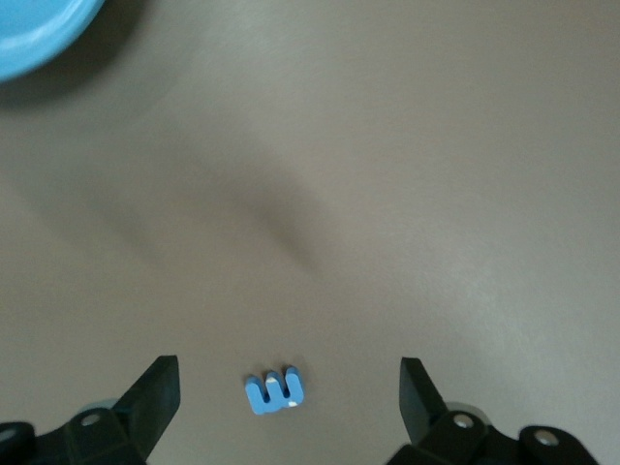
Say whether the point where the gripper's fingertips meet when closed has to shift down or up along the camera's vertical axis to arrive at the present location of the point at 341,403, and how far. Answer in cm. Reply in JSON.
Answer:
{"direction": "down", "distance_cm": 5.2}

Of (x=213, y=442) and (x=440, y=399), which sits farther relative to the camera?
(x=213, y=442)

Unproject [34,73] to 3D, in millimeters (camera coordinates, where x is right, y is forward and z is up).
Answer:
(-164, 219, 96)

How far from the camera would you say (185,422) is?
0.857ft

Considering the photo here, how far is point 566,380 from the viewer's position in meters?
0.248

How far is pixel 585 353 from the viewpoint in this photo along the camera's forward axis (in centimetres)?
24.4

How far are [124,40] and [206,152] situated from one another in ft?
0.256

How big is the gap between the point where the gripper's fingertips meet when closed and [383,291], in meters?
0.097

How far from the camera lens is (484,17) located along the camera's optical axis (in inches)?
8.22

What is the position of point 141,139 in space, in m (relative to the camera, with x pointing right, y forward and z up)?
(-0.103, 0.226, 0.058)

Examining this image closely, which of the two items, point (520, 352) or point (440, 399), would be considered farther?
point (520, 352)

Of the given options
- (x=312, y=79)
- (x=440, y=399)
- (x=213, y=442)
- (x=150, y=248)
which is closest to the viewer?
(x=440, y=399)

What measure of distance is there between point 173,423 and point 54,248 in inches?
5.64

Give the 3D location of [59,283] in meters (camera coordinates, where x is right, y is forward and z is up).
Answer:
(-0.166, 0.244, -0.031)

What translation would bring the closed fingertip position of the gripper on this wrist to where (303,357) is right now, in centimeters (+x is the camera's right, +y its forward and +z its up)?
(0.4, 8.5, -1.9)

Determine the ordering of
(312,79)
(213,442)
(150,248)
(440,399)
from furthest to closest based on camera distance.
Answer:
(213,442) → (150,248) → (312,79) → (440,399)

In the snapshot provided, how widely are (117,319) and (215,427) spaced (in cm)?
10.1

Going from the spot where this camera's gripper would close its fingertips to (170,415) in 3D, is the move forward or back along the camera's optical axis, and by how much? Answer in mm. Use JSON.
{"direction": "back", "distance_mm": 22}

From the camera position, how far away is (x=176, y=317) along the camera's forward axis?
246mm

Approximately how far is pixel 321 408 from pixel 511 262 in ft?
0.519

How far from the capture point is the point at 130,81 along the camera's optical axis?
0.219m

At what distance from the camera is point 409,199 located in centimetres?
22.8

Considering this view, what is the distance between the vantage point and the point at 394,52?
21.3 cm

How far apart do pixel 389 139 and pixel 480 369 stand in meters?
0.162

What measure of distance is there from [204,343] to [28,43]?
0.667 feet

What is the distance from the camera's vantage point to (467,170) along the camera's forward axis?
0.224 m
